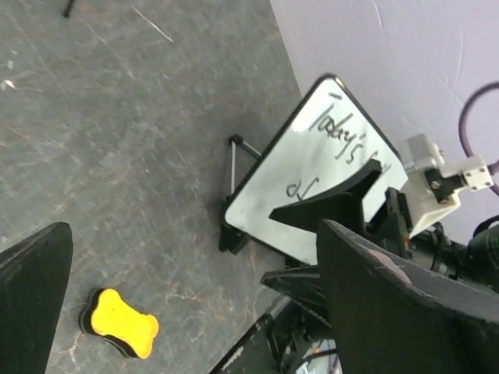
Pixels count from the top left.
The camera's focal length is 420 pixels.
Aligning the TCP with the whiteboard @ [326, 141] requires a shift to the right.
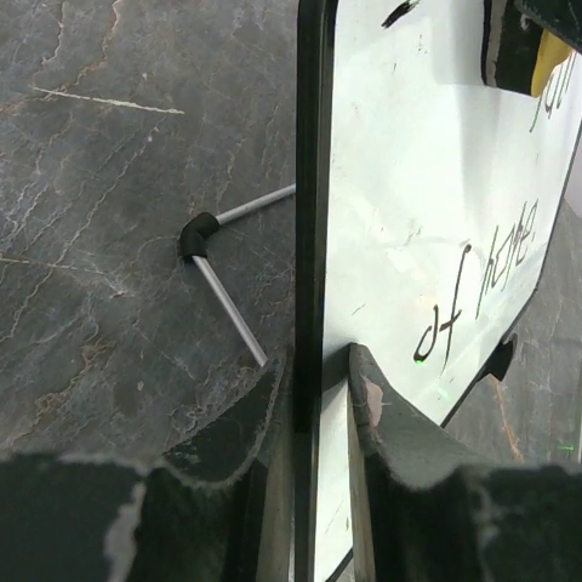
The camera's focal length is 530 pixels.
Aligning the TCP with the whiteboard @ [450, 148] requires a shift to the right.
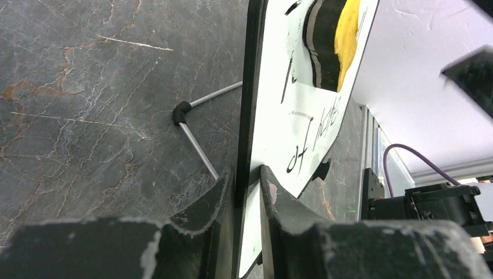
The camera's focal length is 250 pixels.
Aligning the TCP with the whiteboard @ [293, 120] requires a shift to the right.
